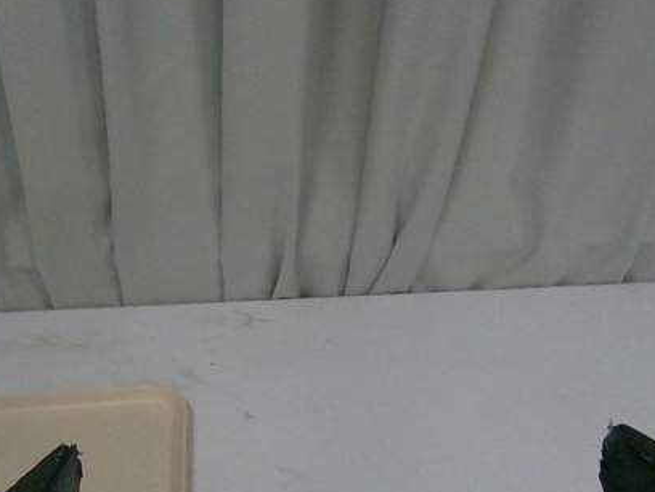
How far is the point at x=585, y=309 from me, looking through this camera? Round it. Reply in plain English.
The point at x=585, y=309 has a depth from the camera of 0.65 m.
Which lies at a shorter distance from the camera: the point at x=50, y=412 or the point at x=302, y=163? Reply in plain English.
From the camera's viewpoint, the closer of the point at x=50, y=412 and the point at x=302, y=163 is the point at x=50, y=412.
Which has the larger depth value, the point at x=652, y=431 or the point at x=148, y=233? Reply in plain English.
Out of the point at x=652, y=431 and the point at x=148, y=233, the one further from the camera is the point at x=148, y=233.
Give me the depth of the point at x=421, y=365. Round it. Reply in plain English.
From the lens, the point at x=421, y=365 is about 0.56 m away.
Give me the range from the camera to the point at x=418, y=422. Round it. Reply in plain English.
From the look of it, the point at x=418, y=422 is 0.49 m from the camera.
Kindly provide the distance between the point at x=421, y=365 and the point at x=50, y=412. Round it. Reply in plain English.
The distance from the point at x=421, y=365 to the point at x=50, y=412 is 0.31 m.
